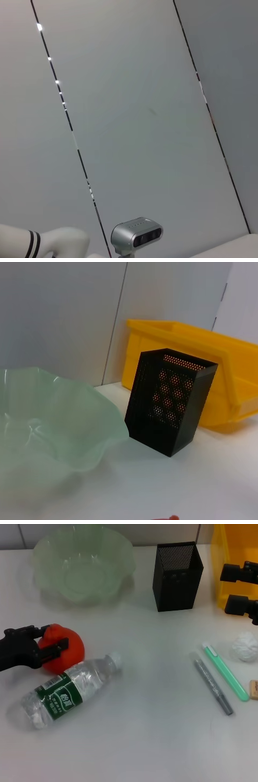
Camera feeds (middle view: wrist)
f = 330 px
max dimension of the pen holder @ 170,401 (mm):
132
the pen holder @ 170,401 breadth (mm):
93
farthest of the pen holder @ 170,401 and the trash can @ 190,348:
trash can
